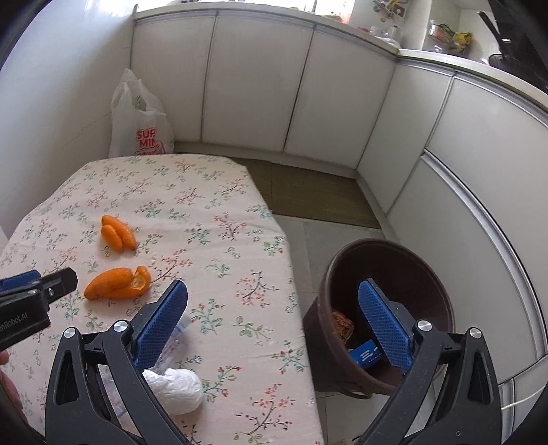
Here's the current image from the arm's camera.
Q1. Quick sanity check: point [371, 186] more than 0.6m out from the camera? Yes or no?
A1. yes

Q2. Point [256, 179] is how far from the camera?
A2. 0.923m

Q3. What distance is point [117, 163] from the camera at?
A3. 0.410m

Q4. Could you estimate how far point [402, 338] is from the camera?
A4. 0.061m

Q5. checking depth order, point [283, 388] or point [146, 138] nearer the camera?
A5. point [283, 388]

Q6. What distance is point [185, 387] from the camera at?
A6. 0.130m

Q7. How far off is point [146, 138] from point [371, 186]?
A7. 1.008m

